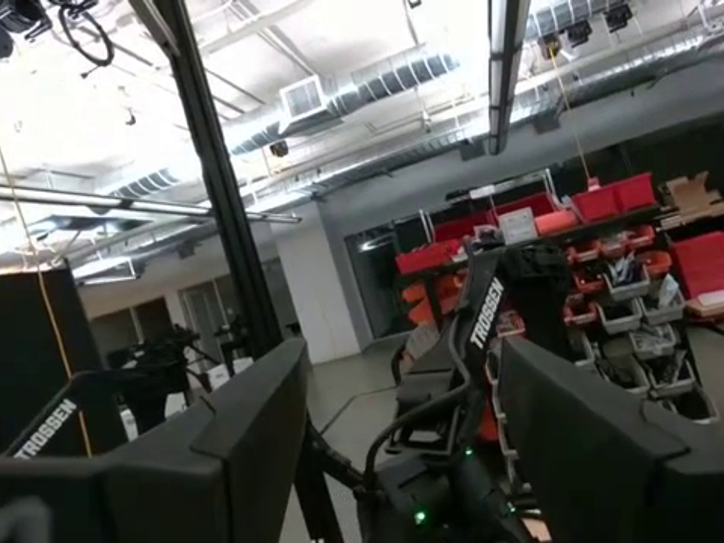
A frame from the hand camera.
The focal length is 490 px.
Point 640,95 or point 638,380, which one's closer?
point 638,380

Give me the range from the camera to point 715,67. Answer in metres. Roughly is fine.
4.6 meters

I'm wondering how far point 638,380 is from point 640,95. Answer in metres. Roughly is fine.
3.8 meters

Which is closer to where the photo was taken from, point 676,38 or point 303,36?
point 303,36

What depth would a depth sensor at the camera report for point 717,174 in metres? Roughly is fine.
4.5 meters

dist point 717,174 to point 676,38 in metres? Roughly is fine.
1.3 meters

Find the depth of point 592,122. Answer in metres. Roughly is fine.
4.9 meters

